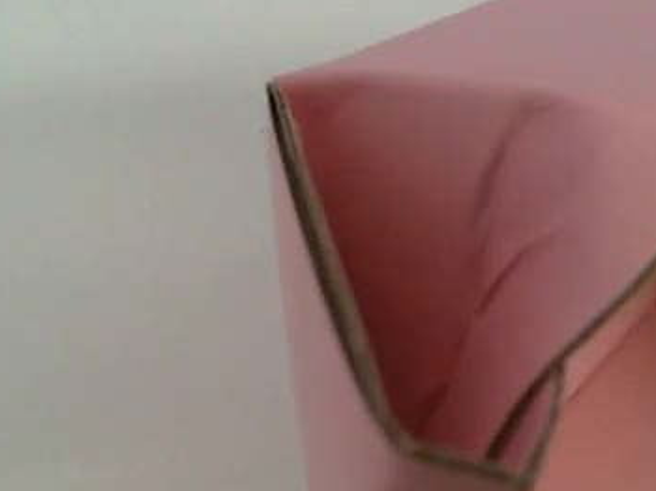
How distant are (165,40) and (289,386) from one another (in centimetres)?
22.6

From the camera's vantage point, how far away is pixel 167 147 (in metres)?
0.401

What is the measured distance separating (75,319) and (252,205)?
107mm

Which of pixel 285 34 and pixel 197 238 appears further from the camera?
pixel 285 34

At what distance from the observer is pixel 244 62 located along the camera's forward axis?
44.6 cm

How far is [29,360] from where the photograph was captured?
1.057 ft

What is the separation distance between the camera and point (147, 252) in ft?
1.191

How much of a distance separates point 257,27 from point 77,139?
138 millimetres

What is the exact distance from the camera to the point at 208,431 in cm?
31.8

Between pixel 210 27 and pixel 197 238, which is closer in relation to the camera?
pixel 197 238

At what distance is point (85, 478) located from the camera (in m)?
0.298

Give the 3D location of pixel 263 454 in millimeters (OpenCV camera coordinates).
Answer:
(-28, 92, 317)

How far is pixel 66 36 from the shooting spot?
1.415 feet

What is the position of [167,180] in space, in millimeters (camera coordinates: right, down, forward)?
(-82, -33, 389)

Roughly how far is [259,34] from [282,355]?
8.44 inches

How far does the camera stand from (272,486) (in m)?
0.310

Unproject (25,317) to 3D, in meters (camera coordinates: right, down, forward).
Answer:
(-0.135, 0.033, 0.333)

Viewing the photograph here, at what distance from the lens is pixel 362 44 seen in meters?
0.476

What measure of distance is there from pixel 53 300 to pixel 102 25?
0.182 metres

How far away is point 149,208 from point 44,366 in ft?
0.315
